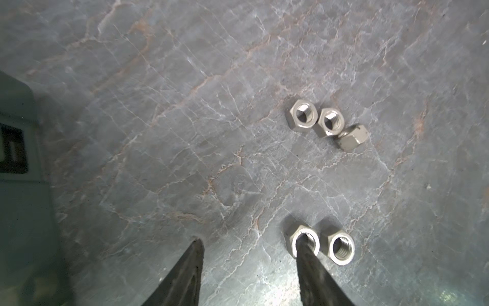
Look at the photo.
Q1. What left/right and up/down correction puts the shiny silver nut near (301, 117) dead ahead of the jaws? I need it in mm.
A1. The offset is 48 millimeters right and 43 millimeters up.

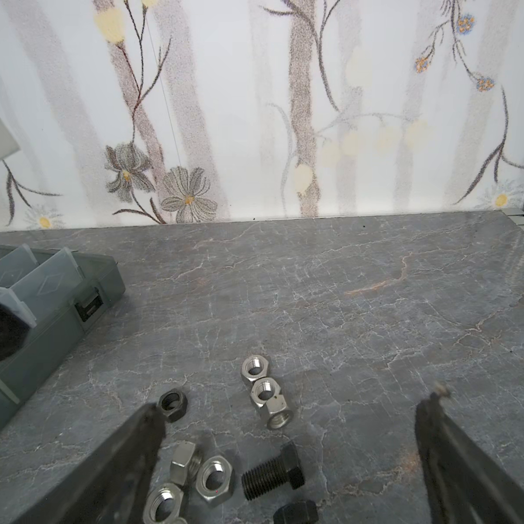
Q2. What left/right and up/down correction puts the black bolt near (281, 470) dead ahead of the jaws? I need it in mm.
A2. The offset is 1 millimeter left and 124 millimeters down.

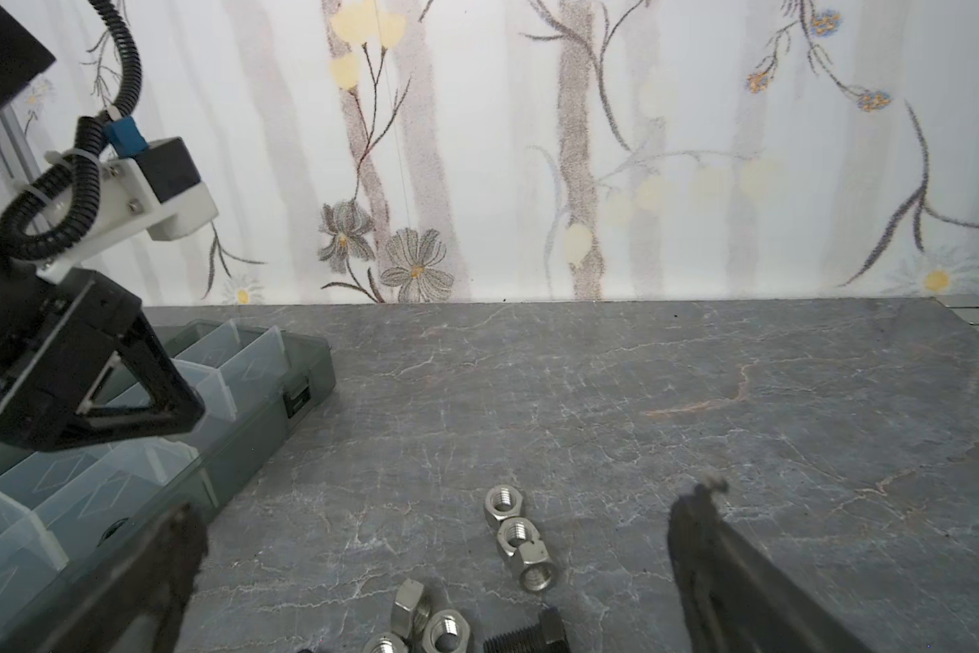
Q3. What left/right and up/down correction puts the black bolt near (534, 647) dead ahead of the jaws? I need it in mm.
A3. The offset is 52 millimeters right and 166 millimeters down.

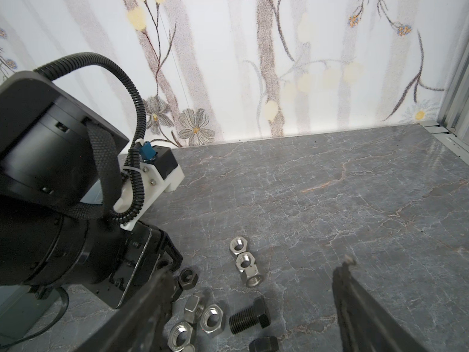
Q4. What left/right and up/down correction puts the black bolt near (255, 313) dead ahead of the jaws? I need it in mm.
A4. The offset is 7 millimeters right and 129 millimeters down.

